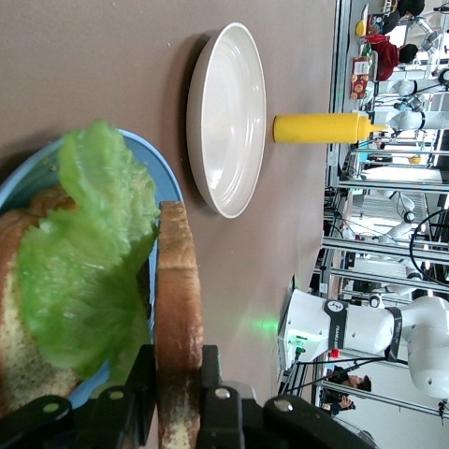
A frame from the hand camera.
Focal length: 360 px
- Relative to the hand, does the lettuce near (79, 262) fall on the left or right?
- For the lettuce near (79, 262), it's left.
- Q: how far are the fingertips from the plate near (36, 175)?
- That's about 11.3 cm.
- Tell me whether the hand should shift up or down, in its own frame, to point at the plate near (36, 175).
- Shift up.
